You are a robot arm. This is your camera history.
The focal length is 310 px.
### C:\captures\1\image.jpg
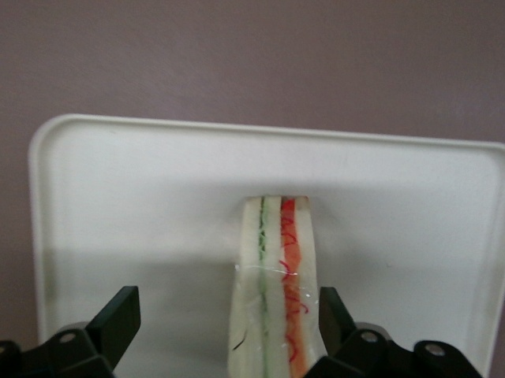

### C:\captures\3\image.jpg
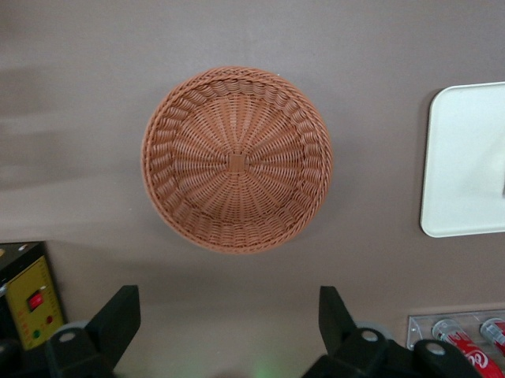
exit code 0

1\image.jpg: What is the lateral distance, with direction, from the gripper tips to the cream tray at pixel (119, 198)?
4 inches left
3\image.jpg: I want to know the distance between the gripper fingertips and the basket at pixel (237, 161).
14 inches
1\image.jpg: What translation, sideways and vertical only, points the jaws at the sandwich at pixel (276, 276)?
1 inch right; 0 inches up
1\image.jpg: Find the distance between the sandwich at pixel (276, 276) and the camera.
7 inches
